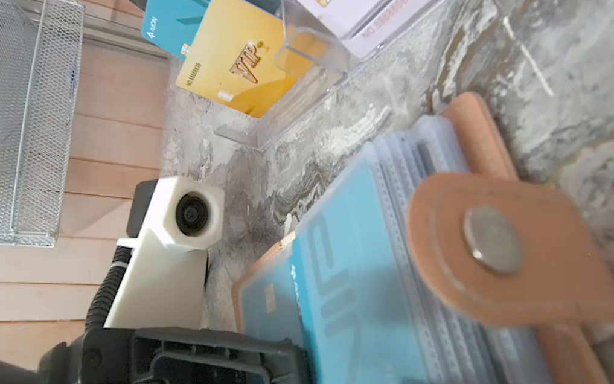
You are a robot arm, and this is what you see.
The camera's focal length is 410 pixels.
which is deeper pixel <348, 119> or pixel <59, 123>
Reply in plain English. Pixel <59, 123>, by depth.
Camera distance of pixel <243, 191>? Reply in plain English. I'd estimate 280 mm.
Tell me the distance from the camera to pixel <196, 352>. Reply in plain English. The depth is 152 mm.
